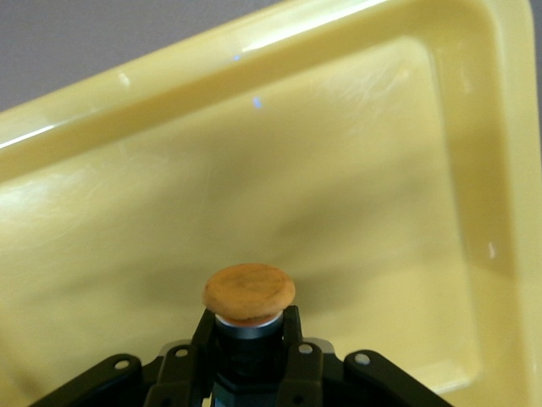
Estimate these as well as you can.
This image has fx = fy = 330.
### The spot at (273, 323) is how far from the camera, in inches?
5.0 in

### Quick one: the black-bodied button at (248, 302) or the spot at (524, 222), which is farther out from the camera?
the spot at (524, 222)

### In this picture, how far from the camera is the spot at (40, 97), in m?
0.152 m

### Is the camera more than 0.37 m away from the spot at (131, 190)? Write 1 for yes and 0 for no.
0

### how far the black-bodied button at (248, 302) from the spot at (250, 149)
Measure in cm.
7.4 cm

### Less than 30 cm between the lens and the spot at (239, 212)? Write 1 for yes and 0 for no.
1

